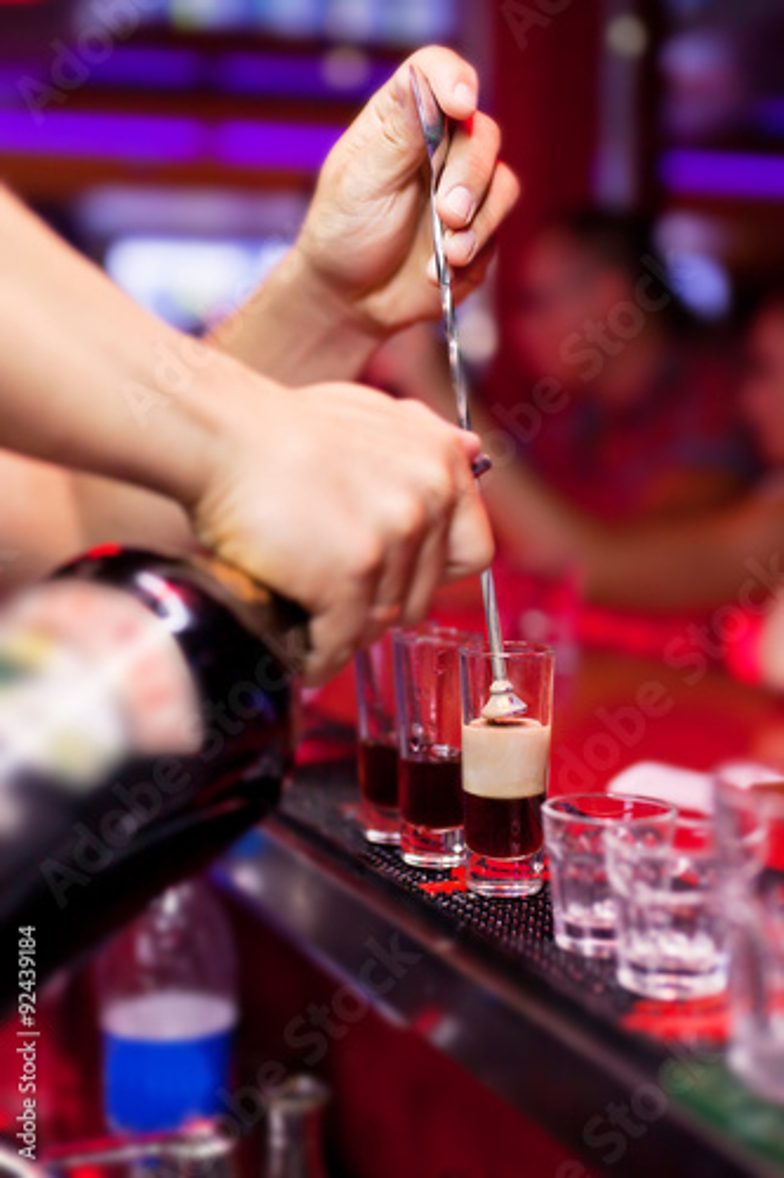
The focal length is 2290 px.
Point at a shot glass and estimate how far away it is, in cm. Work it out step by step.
Location: (507, 771)
Endpoints: (502, 894), (509, 644)
Size in pixels = √((509 - 502)² + (894 - 644)²) = 250 px
True size ≈ 10.2 cm
Depth = focal length × true size / size in pixels = 2290 × 10.2 / 250 = 93.4 cm
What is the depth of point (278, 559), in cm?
78.6
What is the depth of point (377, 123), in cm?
106.4
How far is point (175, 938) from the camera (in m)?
1.384
